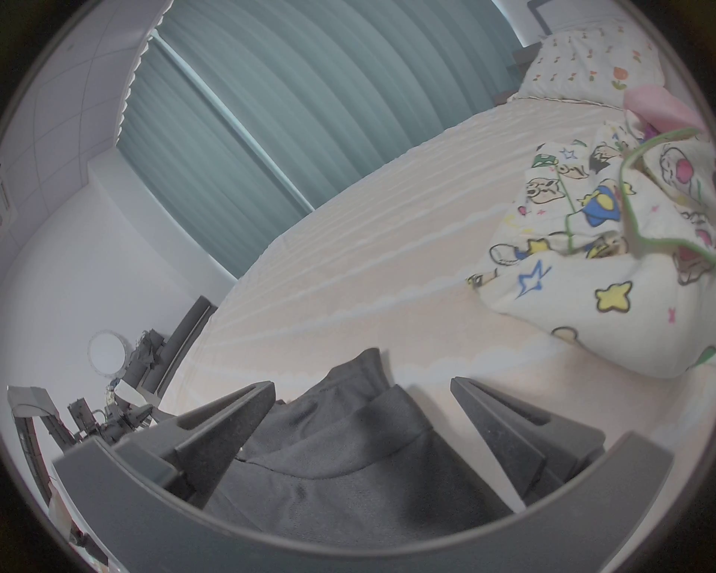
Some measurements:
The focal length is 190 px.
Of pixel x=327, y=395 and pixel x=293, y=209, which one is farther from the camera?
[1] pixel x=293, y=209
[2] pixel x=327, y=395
1
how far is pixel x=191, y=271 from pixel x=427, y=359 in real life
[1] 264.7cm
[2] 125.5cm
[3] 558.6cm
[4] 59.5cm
1
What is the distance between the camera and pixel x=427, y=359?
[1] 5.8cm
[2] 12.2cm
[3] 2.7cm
2
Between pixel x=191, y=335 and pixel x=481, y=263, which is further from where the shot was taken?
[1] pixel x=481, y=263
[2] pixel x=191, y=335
2
